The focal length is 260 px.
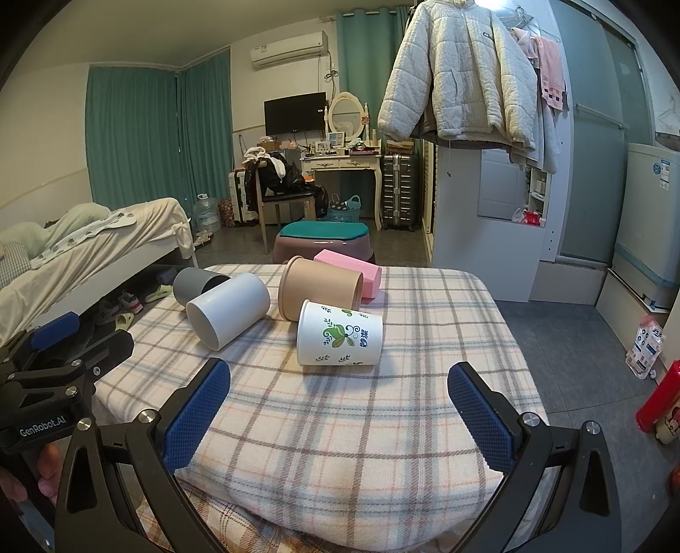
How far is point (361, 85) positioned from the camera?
2110 mm

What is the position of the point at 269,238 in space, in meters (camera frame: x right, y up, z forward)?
(-0.640, 0.424, 2.290)

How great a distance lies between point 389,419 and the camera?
212mm

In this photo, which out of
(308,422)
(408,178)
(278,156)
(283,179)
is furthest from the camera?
(408,178)

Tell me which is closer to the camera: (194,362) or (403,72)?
(194,362)

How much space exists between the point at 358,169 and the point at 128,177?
270.5 cm

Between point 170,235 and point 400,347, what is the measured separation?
1724 mm

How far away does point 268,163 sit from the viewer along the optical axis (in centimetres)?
168.6

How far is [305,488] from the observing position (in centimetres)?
15.8

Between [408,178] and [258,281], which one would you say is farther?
[408,178]

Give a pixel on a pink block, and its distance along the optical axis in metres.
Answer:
[371,278], 0.369 metres

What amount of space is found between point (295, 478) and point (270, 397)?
94mm

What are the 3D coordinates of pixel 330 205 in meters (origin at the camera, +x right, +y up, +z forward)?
(-0.077, 0.645, 2.050)

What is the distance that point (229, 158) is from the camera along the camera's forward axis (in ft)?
9.490

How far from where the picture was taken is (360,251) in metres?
0.824

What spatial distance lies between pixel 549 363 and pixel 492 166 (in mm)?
987

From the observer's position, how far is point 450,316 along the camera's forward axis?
34.3 cm

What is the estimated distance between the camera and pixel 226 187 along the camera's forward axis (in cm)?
308.6
